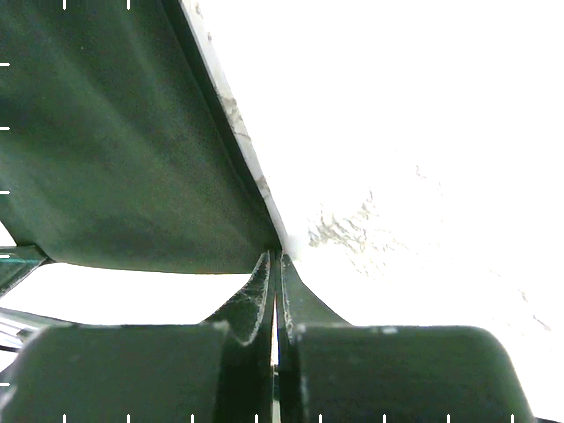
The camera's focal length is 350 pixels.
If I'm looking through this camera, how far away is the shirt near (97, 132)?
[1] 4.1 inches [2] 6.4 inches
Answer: [2] 6.4 inches
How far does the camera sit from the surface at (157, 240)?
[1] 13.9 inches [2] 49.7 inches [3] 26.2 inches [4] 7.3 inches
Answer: [4] 7.3 inches
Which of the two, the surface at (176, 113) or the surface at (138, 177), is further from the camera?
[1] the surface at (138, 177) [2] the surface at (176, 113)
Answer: [1] the surface at (138, 177)
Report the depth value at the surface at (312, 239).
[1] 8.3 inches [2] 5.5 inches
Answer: [2] 5.5 inches
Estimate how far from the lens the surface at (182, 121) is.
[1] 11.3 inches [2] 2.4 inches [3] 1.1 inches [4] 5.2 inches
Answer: [4] 5.2 inches
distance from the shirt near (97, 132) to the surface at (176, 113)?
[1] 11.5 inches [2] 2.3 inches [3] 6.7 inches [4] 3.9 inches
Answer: [2] 2.3 inches
